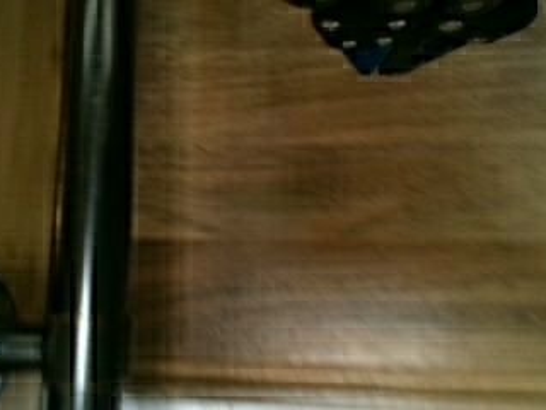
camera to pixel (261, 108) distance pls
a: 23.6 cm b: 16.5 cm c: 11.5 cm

a

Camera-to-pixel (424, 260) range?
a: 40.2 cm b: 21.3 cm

b

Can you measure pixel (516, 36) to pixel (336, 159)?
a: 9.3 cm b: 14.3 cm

a

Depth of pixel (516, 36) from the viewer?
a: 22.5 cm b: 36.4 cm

a

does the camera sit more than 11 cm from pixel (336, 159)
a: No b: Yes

b

